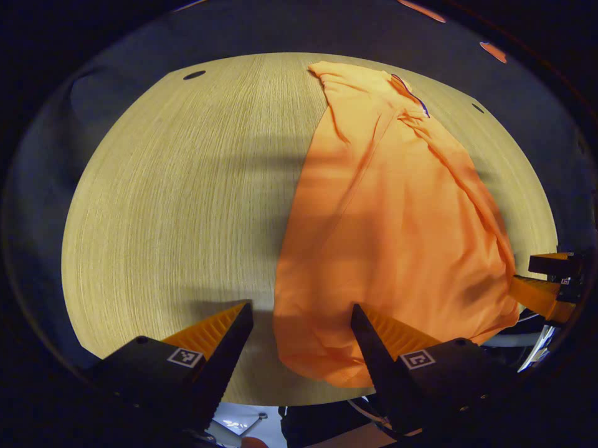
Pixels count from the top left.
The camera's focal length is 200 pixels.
The spot at pixel (168, 135) is how far from the camera?
20.7 cm
Looking at this photo, what's the depth of the spot at pixel (419, 252)?
16.8 cm
How much further from the camera does the spot at pixel (415, 318) appear to be than the spot at pixel (204, 359)?
7.9 cm
